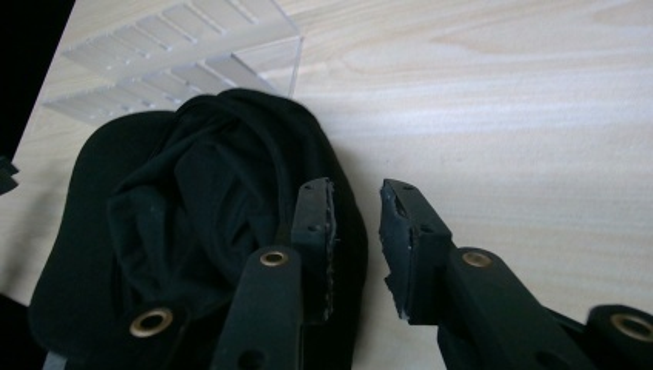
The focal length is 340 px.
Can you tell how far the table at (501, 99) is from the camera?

Roughly 202 mm.

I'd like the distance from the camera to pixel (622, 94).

Roughly 173 mm.

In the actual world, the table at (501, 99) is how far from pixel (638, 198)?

Roughly 84 mm.

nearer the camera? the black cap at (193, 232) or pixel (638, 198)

Pixel (638, 198).

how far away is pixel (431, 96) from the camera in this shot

Roughly 224 mm.

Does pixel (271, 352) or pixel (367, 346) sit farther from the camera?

Pixel (367, 346).

